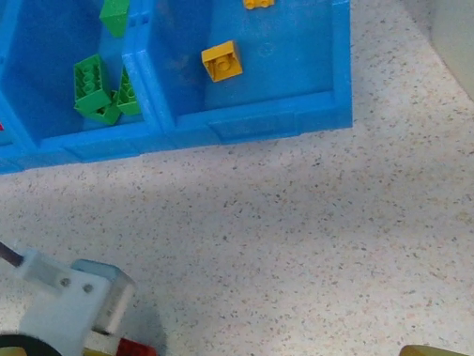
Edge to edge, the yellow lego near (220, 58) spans 3 cm.
